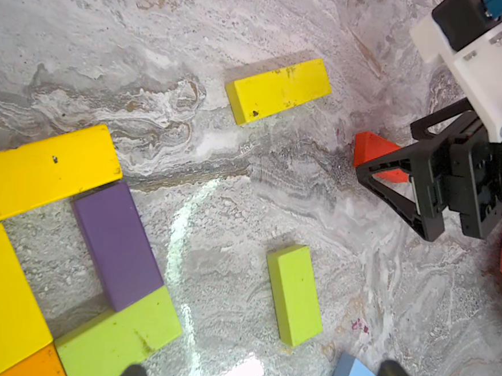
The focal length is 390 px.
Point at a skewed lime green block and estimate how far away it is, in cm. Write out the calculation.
Location: (289, 262)
Edges: (287, 248), (303, 341)
Span in pixels = √((303 − 287)² + (341 − 248)²) = 94 px
Actual span ≈ 6.3 cm
Depth = focal length × actual span ÷ span in pixels = 390 × 6.3 ÷ 94 = 26.1 cm
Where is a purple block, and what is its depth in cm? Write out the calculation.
Location: (106, 212)
Edges: (98, 190), (139, 299)
Span in pixels = √((139 − 98)² + (299 − 190)²) = 116 px
Actual span ≈ 6.1 cm
Depth = focal length × actual span ÷ span in pixels = 390 × 6.1 ÷ 116 = 20.5 cm
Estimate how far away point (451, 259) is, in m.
0.414
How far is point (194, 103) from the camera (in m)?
0.261
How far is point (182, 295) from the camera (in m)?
0.242
